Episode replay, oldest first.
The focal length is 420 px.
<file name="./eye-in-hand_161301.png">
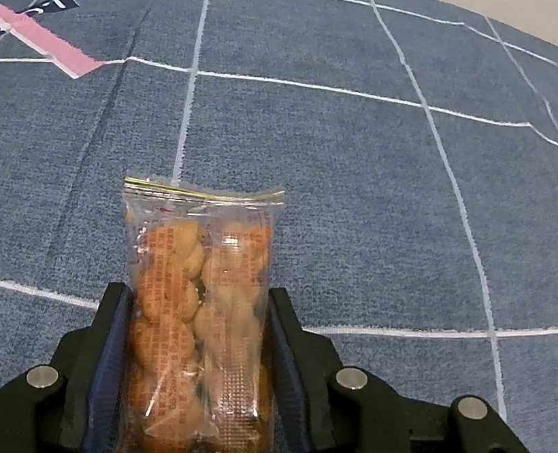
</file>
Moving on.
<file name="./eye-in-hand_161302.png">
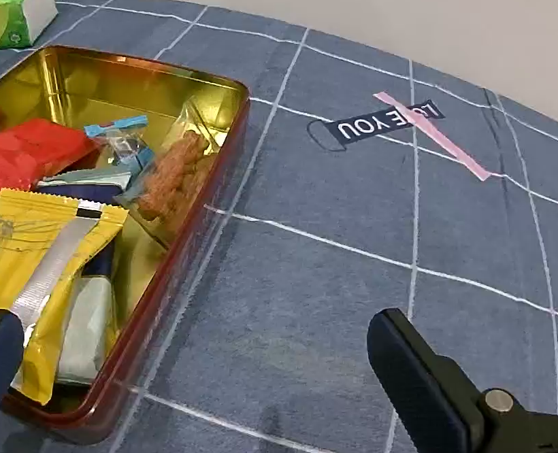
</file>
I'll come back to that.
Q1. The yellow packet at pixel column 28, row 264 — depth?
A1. 15.1 cm

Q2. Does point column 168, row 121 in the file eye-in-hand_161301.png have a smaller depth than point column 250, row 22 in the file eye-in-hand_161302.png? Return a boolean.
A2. True

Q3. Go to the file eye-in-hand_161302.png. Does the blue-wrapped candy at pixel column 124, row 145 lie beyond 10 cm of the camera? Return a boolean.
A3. True

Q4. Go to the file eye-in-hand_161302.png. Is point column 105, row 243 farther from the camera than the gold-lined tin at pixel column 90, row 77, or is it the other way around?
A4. The gold-lined tin at pixel column 90, row 77

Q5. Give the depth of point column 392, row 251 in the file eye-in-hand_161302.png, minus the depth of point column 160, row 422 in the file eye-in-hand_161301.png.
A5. 17.6 cm

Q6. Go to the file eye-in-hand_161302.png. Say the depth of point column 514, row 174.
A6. 34.9 cm

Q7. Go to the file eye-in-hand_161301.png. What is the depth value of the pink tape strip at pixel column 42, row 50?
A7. 18.6 cm

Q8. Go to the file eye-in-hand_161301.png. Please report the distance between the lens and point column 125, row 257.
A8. 13.1 cm

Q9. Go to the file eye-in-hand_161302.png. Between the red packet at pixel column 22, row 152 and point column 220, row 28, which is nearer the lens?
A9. The red packet at pixel column 22, row 152

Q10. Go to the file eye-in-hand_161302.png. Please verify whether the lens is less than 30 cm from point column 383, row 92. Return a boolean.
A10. False

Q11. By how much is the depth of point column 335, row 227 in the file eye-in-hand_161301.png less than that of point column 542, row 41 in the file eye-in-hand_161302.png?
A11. 23.2 cm

